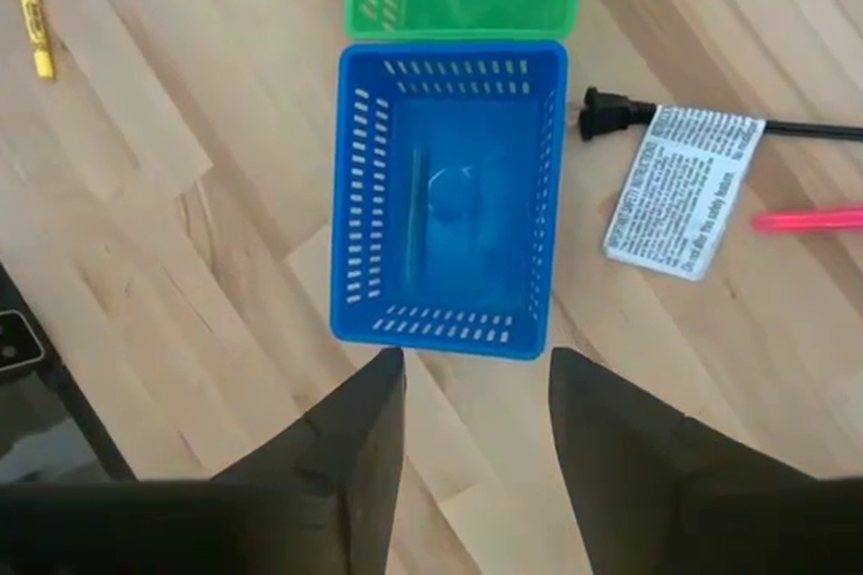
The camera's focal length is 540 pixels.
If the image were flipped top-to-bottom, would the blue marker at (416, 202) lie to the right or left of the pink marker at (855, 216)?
Left

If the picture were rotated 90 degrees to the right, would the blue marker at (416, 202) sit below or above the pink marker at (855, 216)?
Above

